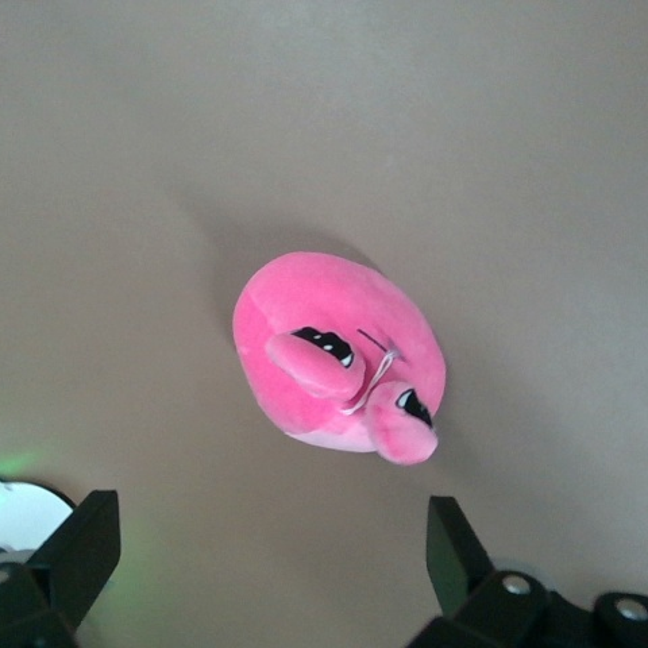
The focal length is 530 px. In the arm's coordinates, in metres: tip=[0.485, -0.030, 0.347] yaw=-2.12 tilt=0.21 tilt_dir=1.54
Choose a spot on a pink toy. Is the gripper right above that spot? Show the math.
Pink toy: pixel (339, 354)
Spot straight below the gripper: (334, 387)
Error right in the picture ≈ 0.001 m
Error up in the picture ≈ 0.014 m
Picture right, in the arm's axes = (cos(yaw), sin(yaw)) = (cos(-2.12), sin(-2.12)) = (-0.522, -0.853)
Picture up, in the arm's axes = (-sin(yaw), cos(yaw)) = (0.853, -0.522)
Move = error right × picture right + error up × picture up = 0.001 × (-0.522, -0.853) + 0.014 × (0.853, -0.522) = (0.011, -0.008) m
New position = tip + move = (0.485, -0.030) + (0.011, -0.008) = (0.496, -0.038) m
Length of the move = √(0.011² + (-0.008)²) = 0.014 m
Lined up (within 0.02 m)? 0.014 < 0.02, so yes
